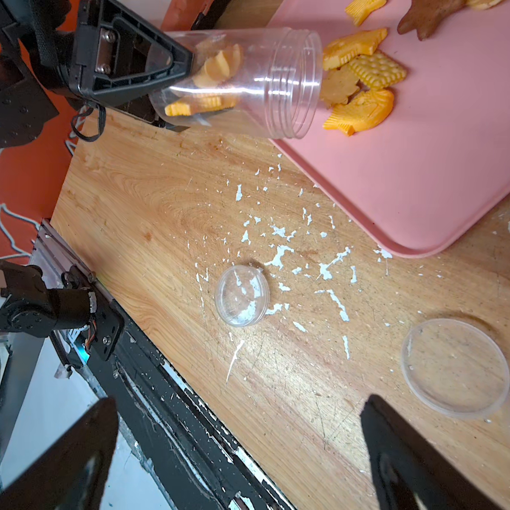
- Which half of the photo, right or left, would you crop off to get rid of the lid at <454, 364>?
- right
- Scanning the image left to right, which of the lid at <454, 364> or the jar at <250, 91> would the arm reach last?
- the lid
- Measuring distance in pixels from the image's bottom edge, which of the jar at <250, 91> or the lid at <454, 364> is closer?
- the lid
